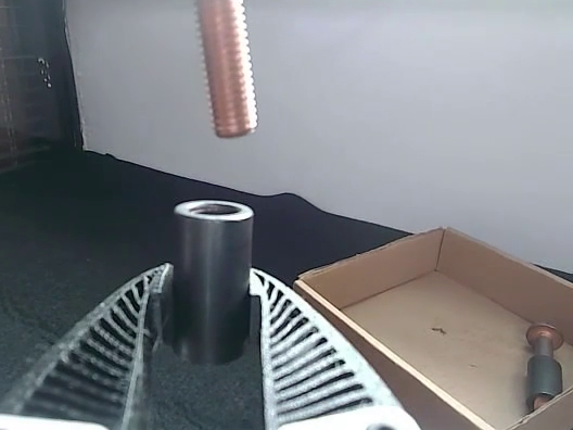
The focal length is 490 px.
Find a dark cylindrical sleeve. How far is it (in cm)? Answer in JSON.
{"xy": [213, 236], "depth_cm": 11.4}
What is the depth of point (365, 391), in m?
0.09
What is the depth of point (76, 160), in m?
0.76
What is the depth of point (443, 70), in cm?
44.3
